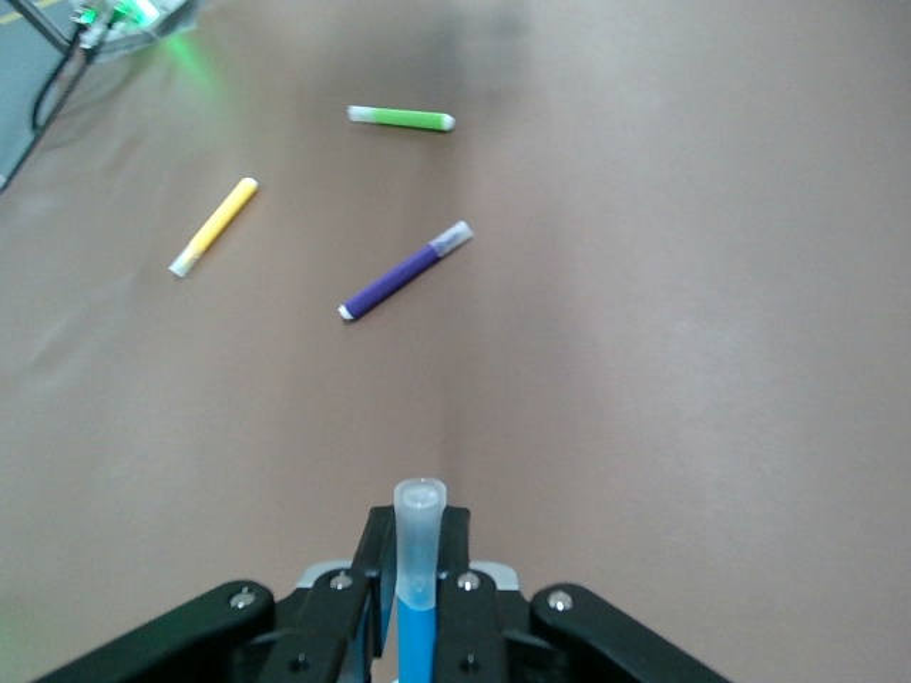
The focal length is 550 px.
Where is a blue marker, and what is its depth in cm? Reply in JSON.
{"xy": [460, 234], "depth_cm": 47.6}
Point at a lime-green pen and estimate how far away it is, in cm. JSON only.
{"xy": [365, 114], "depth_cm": 60.0}
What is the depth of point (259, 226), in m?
0.578
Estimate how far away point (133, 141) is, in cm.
75.2
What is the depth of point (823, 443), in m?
0.322
